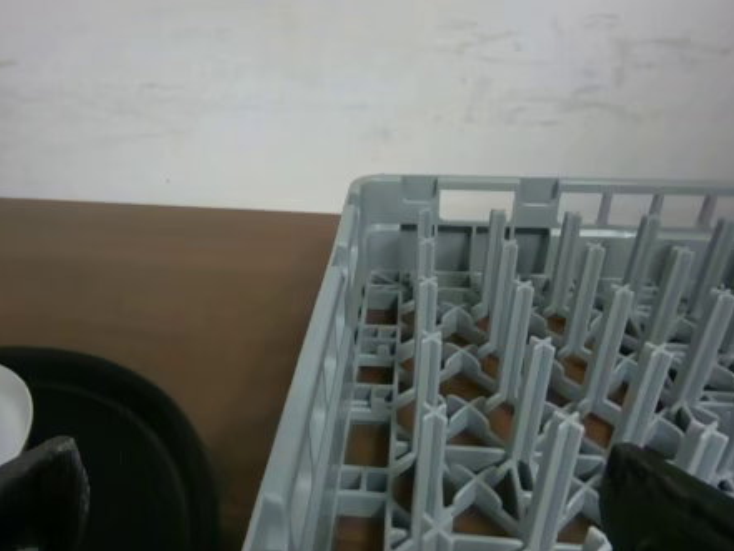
Tell me the distance from the viewpoint to the point at (x=357, y=77). Answer in centimetres.
Answer:
56.9 centimetres.
the point at (x=67, y=425) or the point at (x=656, y=155) nearer to camera
Answer:
The point at (x=67, y=425).
Any idea how far the point at (x=573, y=308) is from the point at (x=165, y=466), in centimetres?
Answer:
29.8 centimetres.
Please tell me the depth of the point at (x=165, y=466) as seen from the camera. Answer in centimetres.
Answer:
30.7 centimetres.
Figure out whether the point at (x=7, y=368) or the point at (x=573, y=308) is nearer the camera.
Answer:
The point at (x=7, y=368).
Check whether the distance from the camera to the point at (x=140, y=322) is below 24 centimetres.
Answer:
No.
Between the point at (x=140, y=322) and the point at (x=7, y=368), what's the distance, in centimetres?
Answer:
11.1 centimetres.
For the log: distance between the point at (x=67, y=425) and the point at (x=656, y=155), in centimetres?
Answer:
59.0 centimetres.
